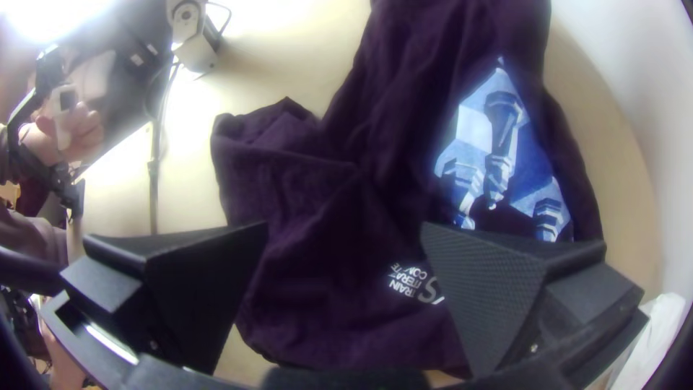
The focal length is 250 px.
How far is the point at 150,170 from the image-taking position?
0.262m

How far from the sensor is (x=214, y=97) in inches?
11.59

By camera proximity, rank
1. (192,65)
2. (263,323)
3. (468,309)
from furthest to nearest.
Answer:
1. (192,65)
2. (263,323)
3. (468,309)

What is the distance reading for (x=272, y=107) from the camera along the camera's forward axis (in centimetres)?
26.3

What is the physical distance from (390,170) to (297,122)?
0.296ft

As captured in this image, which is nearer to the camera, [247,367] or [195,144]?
[247,367]

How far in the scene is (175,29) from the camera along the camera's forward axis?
9.64 inches

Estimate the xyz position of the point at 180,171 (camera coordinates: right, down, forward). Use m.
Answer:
(-0.210, 0.008, 0.261)

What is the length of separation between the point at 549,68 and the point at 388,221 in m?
0.344

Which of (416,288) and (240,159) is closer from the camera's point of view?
(416,288)

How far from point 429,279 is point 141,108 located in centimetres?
46.8

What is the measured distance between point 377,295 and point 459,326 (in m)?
0.121

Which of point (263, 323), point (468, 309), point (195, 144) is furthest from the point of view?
point (195, 144)

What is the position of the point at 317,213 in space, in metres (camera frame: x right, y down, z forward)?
(-0.024, 0.038, 0.193)

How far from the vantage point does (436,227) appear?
3.69 inches

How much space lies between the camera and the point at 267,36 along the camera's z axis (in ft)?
1.069

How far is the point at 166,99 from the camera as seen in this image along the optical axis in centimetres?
31.1

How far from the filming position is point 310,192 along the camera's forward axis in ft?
0.644

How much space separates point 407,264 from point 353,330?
7.2cm

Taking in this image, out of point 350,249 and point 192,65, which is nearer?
point 350,249

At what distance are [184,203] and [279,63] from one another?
0.214 meters

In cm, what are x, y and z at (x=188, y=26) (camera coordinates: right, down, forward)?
(-22.1, -19.3, 25.1)

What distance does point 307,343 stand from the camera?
0.168 metres
